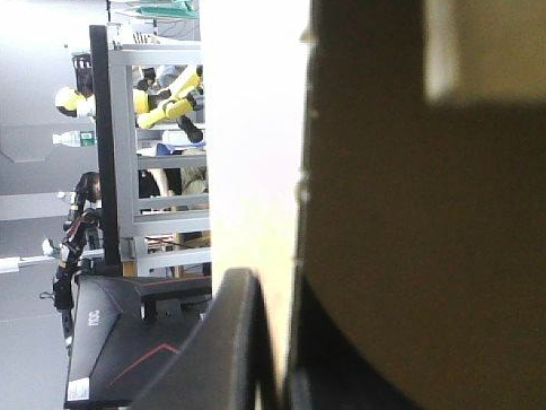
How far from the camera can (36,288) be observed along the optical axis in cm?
389.8

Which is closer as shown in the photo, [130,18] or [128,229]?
[128,229]

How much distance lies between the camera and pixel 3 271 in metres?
2.047

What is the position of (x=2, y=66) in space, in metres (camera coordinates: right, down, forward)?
(-2.586, -1.331, 5.255)

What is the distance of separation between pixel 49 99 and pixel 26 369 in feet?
10.280

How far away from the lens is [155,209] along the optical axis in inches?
78.81

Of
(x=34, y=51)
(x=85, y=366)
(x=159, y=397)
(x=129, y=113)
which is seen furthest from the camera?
(x=34, y=51)

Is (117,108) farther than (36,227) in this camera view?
No

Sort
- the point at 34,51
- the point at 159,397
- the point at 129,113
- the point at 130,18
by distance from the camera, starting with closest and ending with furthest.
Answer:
the point at 159,397, the point at 129,113, the point at 130,18, the point at 34,51

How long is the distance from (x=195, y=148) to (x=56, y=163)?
261.0 cm

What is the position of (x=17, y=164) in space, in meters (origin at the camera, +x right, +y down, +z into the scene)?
(-2.525, -0.404, 5.490)

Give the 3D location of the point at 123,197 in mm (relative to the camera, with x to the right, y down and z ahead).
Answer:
(-469, -25, 1748)

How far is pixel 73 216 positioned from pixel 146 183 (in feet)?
4.021

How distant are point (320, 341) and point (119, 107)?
170.4cm

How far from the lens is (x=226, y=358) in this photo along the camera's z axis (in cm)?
8.4

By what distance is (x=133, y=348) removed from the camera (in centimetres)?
131.2

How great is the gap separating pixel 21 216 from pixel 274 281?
6.038m

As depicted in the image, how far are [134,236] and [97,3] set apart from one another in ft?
14.195

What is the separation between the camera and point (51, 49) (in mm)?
5339

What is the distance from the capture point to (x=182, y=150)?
356.3 centimetres

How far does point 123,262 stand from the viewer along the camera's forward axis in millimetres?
1847

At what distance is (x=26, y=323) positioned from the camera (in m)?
3.539

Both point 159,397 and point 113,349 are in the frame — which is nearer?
point 159,397
